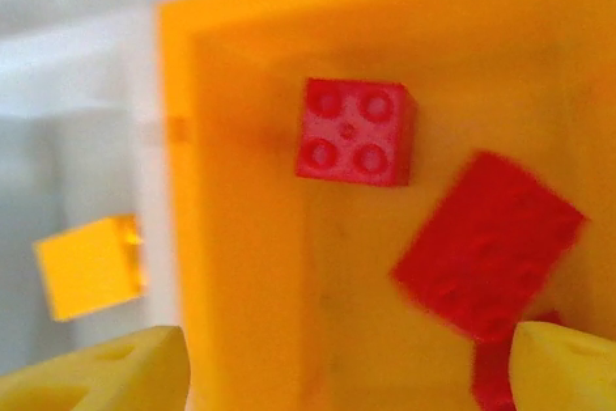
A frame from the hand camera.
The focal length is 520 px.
[request] If the robot grabbed at the view's centre and missed the red studded plastic brick @ [489, 241], which way should the next attempt move, left or right?
[reply] right
[request] Tapping the red studded plastic brick @ [489, 241] on its right edge sends it which way, toward the centre or away from the centre of the image?
[reply] toward the centre
